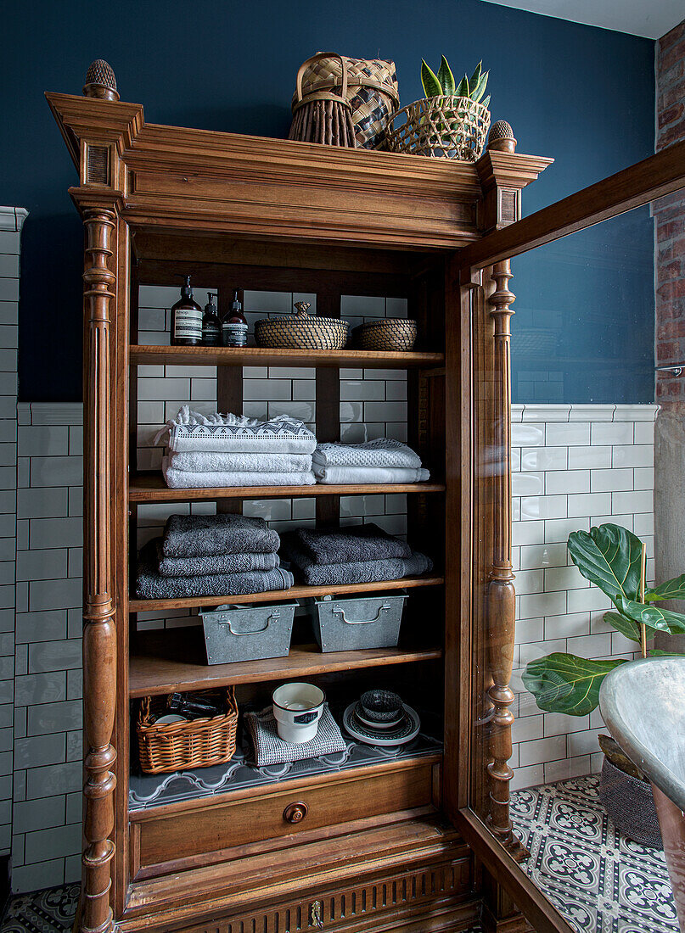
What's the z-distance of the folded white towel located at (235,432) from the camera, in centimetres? 180.3 centimetres
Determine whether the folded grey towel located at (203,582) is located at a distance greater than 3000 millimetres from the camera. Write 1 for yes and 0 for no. 0
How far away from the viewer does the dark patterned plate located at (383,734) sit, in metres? 1.963 metres
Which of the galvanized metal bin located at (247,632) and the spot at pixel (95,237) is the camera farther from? The galvanized metal bin located at (247,632)
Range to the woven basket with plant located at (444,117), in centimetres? 178.0 centimetres
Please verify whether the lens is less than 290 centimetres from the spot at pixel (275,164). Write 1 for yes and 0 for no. 1
